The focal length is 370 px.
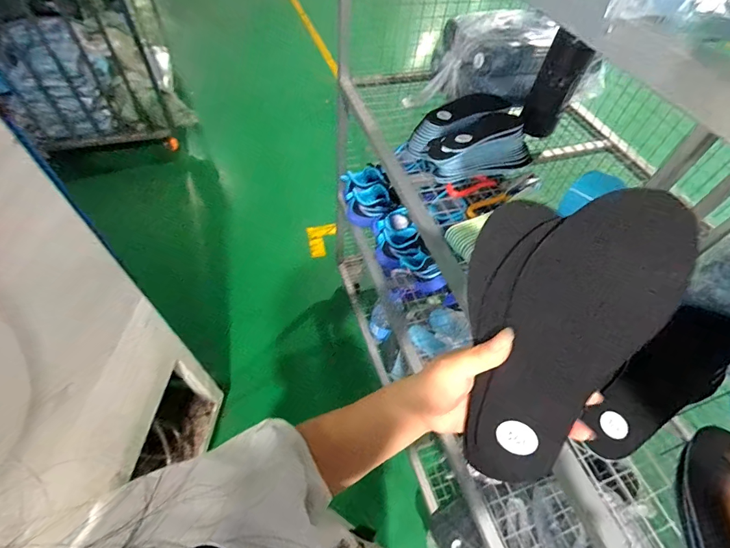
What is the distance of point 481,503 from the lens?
0.717 metres

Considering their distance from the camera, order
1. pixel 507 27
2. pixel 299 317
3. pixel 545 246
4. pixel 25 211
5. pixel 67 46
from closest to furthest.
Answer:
pixel 545 246
pixel 25 211
pixel 507 27
pixel 299 317
pixel 67 46

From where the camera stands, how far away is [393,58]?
0.902 meters

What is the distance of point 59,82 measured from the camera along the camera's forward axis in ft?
5.287

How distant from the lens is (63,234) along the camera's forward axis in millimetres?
510

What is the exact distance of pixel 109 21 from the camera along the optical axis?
2.034 meters

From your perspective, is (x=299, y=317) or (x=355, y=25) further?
(x=299, y=317)

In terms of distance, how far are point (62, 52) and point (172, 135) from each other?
0.530 meters

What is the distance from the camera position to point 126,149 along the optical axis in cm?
184.5

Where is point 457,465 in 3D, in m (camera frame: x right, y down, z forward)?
(0.195, 0.404, 0.773)

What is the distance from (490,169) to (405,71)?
40.7cm

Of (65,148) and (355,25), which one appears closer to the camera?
(355,25)

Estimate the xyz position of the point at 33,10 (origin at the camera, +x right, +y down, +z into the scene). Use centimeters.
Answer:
(-134.5, -107.1, 148.6)

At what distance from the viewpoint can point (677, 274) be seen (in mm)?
207

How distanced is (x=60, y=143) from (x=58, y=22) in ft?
1.725

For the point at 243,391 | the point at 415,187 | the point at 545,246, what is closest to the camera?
the point at 545,246

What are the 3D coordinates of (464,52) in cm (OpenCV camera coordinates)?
(21.3, -47.7, 78.8)

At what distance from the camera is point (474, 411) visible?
285mm

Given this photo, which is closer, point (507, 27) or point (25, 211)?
point (25, 211)

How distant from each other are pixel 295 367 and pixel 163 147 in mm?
1472

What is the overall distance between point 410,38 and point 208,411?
3.872ft

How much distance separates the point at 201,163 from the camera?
2068 mm

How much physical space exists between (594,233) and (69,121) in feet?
7.040
